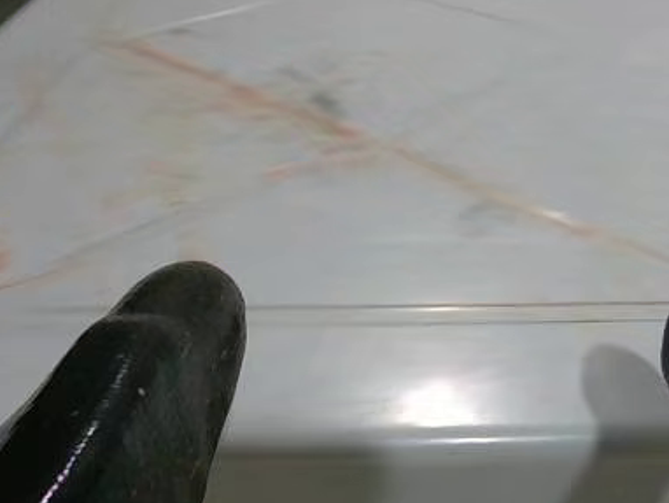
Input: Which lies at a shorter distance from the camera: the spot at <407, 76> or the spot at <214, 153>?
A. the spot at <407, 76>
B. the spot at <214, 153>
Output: B
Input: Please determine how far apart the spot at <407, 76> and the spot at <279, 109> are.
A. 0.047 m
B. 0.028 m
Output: A
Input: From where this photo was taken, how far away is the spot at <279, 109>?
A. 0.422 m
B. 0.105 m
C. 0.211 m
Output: C
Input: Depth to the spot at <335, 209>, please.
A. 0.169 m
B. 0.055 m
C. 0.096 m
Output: A
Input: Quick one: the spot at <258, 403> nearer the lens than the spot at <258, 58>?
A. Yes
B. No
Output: A
